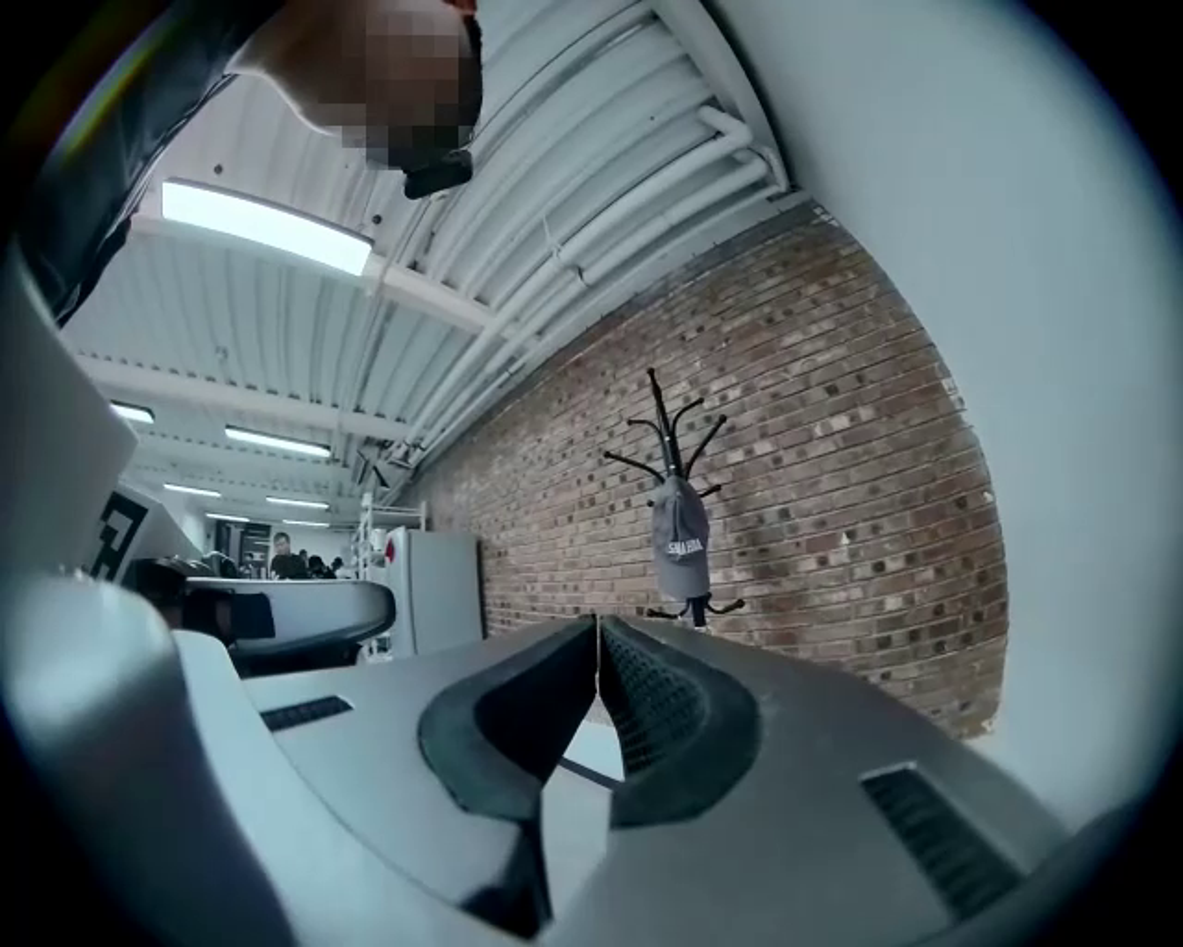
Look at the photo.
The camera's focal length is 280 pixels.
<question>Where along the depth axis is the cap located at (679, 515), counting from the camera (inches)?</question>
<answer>Roughly 24.1 in from the viewpoint.</answer>
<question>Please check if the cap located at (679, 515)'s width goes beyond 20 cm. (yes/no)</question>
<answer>No</answer>
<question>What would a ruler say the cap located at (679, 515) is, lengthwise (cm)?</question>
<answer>I make the cap located at (679, 515) about 28.7 cm.</answer>
